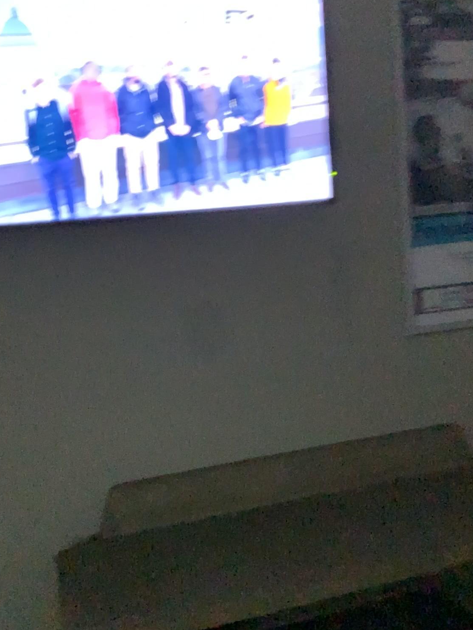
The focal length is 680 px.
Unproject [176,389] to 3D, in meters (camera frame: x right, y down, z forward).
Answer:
(-0.20, 0.25, 2.31)

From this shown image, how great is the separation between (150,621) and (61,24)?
1712mm

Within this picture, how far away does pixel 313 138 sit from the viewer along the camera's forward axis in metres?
2.27

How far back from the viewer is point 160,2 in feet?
6.72

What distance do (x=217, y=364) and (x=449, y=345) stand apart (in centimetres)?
90

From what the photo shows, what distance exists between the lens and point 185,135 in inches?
84.3

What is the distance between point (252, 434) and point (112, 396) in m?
0.52

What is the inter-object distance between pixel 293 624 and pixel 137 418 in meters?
0.90

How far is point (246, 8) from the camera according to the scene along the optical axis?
2.14 meters

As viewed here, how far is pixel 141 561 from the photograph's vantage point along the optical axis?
6.68 ft

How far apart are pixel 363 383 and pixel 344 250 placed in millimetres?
497

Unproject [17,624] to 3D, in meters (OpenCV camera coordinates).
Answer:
(-0.71, 1.00, 2.24)

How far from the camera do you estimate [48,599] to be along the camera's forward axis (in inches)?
88.2

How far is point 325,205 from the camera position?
7.82ft

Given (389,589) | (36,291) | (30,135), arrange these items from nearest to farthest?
(30,135), (36,291), (389,589)

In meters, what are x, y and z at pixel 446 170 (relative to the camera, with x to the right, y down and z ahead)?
(0.78, -0.54, 2.51)

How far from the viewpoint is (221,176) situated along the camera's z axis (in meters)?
2.22

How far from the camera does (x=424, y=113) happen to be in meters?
2.47

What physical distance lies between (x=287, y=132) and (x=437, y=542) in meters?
1.35

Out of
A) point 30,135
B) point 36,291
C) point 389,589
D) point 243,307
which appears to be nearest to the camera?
point 30,135

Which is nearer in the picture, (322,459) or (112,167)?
(112,167)

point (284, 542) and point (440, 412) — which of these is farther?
point (440, 412)
